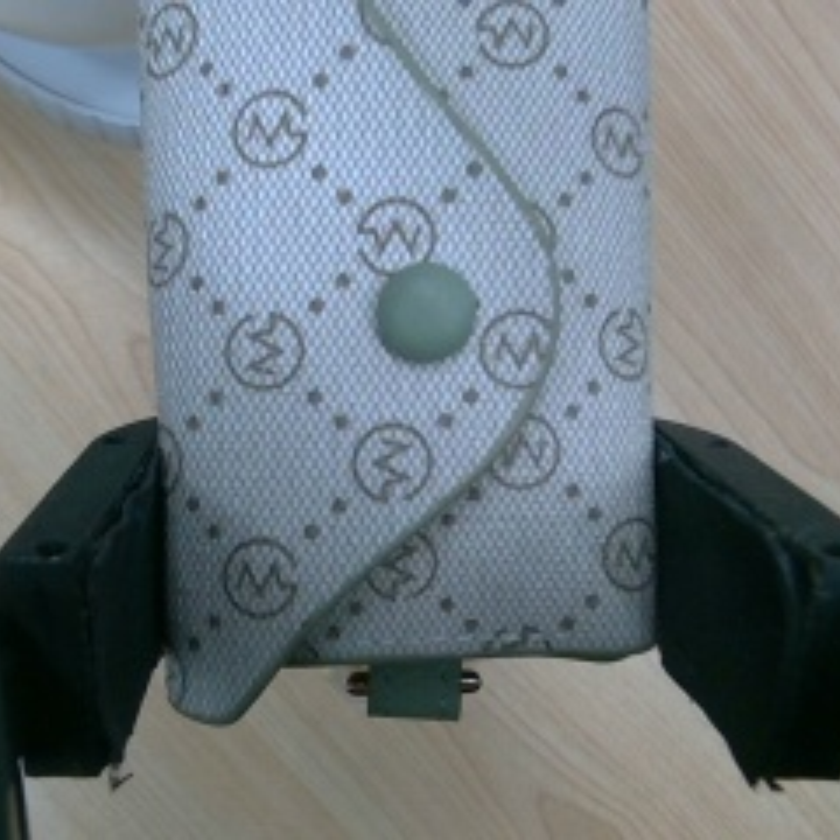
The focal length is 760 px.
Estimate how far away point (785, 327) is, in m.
0.23
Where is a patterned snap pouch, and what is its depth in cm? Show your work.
Pixel: (397, 351)
Opposite edges: (159, 362), (649, 350)
Size in pixels = √((649 - 159)² + (362 - 350)²) = 490 px
Actual size ≈ 5.3 cm
Distance from the camera = focal length · actual size / size in pixels = 760 · 5.3 / 490 = 8.2 cm
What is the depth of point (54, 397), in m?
0.21
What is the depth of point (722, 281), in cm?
23.2
